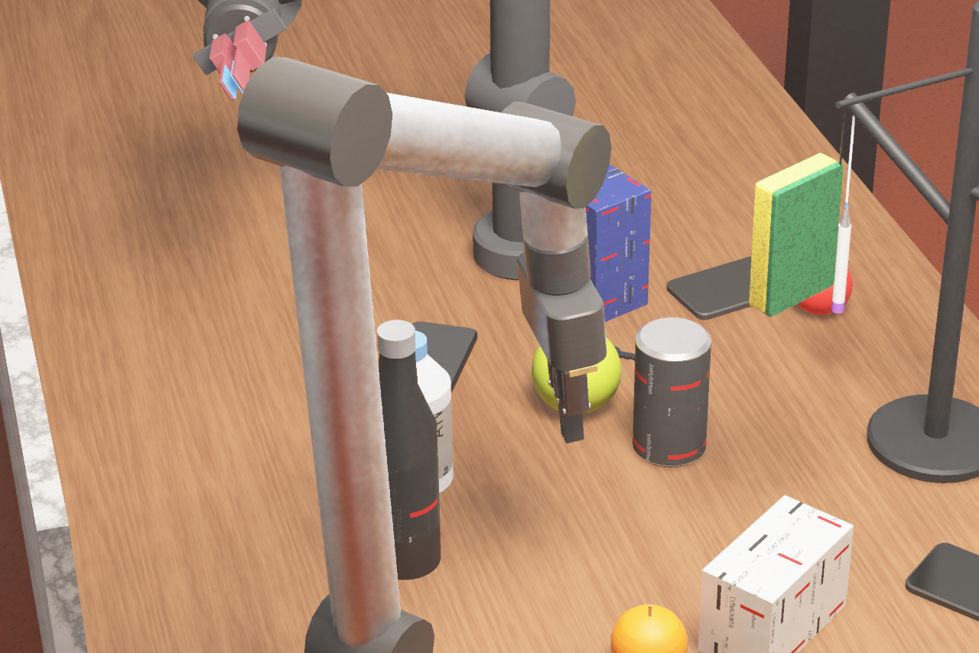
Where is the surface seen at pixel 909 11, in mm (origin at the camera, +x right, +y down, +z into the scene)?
(870, -653, 4685)

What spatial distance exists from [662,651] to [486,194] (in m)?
0.790

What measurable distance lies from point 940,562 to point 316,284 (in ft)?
2.301

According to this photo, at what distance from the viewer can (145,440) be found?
206.0 cm

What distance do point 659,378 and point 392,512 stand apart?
27.3 cm

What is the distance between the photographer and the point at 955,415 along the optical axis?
2.053m

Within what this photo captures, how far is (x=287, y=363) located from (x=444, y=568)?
0.345 meters

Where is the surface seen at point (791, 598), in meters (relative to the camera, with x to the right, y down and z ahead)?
(0.235, 0.212, 1.761)

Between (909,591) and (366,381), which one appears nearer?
(366,381)

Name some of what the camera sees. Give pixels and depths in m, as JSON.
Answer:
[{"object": "bottle", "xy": [409, 453], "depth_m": 1.821}, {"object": "marker", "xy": [841, 262], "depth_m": 2.049}]

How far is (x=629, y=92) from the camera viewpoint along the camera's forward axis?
8.574 ft

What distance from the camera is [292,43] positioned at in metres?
2.732

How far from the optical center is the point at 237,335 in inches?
86.73

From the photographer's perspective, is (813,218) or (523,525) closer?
(813,218)

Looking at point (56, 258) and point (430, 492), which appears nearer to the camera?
point (430, 492)

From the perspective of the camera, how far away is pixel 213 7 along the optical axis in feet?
6.811

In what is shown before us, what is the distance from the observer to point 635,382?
199.2 centimetres

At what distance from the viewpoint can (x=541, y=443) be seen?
2050mm
